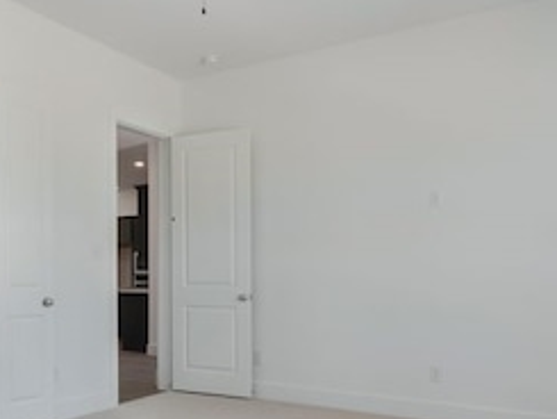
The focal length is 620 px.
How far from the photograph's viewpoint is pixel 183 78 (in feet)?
20.3

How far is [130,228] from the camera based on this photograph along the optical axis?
10.1m

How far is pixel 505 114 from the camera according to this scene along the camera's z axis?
483cm

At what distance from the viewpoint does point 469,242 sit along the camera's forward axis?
486 centimetres

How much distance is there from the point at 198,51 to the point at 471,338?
321 centimetres

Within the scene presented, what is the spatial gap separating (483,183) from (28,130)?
11.0ft

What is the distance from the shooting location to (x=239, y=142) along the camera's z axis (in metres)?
5.71

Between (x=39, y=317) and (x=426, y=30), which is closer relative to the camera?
(x=39, y=317)

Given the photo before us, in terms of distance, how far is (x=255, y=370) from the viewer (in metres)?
5.53

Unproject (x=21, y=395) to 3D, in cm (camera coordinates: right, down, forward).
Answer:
(-181, 130, 403)

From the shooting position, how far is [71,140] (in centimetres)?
483

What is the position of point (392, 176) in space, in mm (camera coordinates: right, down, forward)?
(870, -242, 5185)

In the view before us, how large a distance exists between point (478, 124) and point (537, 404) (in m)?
2.06

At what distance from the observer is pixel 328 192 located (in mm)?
5422

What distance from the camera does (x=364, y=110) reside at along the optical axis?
5337 mm

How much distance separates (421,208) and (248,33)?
194 cm

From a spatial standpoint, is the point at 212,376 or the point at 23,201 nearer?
the point at 23,201

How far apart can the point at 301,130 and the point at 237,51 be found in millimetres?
879

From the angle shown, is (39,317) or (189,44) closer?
(39,317)

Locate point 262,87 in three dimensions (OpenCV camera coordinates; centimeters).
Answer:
(-19, -109, 580)

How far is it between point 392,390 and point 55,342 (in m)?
2.69
